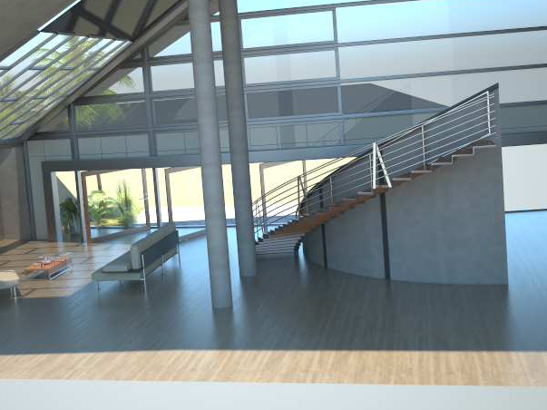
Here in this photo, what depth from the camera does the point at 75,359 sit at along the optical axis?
12.2 m

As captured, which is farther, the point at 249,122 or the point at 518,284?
the point at 249,122

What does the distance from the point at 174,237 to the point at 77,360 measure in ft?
21.0

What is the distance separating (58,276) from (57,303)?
8.11 ft

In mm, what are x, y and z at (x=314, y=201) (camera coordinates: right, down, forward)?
(863, -73, 17259)

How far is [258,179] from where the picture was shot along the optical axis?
33.8 m

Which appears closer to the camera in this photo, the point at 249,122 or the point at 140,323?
the point at 140,323

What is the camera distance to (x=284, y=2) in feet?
65.0

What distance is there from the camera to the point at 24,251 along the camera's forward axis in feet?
69.4

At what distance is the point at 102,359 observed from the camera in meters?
12.2

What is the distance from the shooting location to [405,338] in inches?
485

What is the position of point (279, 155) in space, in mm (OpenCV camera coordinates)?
(155, -1237, 20117)

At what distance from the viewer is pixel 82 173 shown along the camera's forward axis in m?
21.3

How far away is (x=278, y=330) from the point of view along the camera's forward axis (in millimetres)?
13074

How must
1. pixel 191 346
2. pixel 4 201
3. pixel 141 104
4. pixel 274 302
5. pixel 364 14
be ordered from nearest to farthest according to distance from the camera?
pixel 191 346, pixel 274 302, pixel 364 14, pixel 141 104, pixel 4 201

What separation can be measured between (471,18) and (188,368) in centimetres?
1217

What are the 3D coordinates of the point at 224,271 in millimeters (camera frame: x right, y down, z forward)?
(-884, 1193, 14518)

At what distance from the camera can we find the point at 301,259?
18043mm

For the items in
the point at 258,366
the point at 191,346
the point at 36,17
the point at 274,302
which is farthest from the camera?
the point at 274,302

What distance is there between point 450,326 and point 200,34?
6.36 m

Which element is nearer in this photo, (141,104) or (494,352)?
(494,352)

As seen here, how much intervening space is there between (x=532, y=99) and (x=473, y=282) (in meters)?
6.81

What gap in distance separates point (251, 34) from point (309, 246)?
5.77 meters
